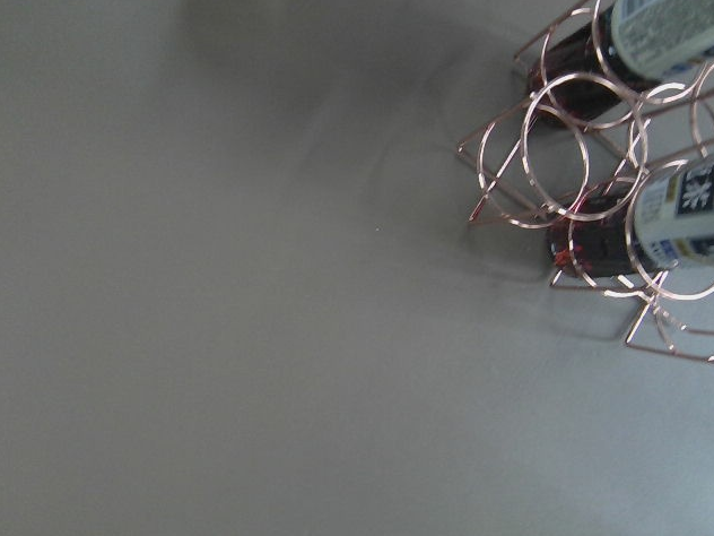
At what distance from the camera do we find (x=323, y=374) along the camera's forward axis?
395mm

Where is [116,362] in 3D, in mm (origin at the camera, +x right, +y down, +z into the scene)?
(-166, 65, 364)

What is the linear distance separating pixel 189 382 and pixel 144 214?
0.404 ft

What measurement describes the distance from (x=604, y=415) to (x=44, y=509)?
1.427ft

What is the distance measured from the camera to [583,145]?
44.2 cm

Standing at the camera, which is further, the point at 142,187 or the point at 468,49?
the point at 468,49

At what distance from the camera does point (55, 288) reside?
356 mm

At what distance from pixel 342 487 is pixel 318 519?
0.095ft

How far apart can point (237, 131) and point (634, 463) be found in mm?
429

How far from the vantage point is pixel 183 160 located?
37.6 cm

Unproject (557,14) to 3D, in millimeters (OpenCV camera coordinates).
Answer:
(169, -214, 442)

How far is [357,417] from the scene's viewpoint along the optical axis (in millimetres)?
400

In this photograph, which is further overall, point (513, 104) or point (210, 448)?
point (513, 104)

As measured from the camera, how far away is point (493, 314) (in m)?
0.426

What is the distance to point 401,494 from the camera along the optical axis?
407 millimetres

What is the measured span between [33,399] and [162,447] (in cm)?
9.1

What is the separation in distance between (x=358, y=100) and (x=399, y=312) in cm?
16.7

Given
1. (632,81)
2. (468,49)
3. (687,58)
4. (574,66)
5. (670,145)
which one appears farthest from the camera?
(670,145)

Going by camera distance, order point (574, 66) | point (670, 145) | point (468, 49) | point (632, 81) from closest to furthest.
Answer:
point (632, 81) < point (574, 66) < point (468, 49) < point (670, 145)

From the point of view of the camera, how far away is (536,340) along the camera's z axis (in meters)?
0.434

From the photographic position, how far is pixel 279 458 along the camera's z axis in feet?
1.270

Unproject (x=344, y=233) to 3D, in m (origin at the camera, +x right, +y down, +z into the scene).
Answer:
(-0.010, -0.026, 0.400)

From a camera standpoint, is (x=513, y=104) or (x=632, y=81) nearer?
(x=632, y=81)
